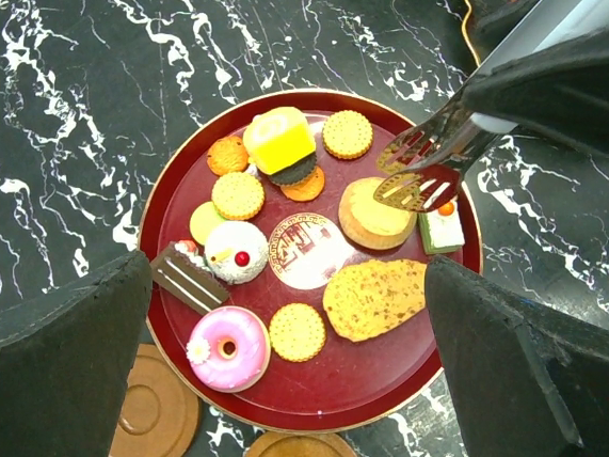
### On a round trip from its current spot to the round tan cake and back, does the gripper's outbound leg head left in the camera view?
no

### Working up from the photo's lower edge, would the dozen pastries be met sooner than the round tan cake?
no

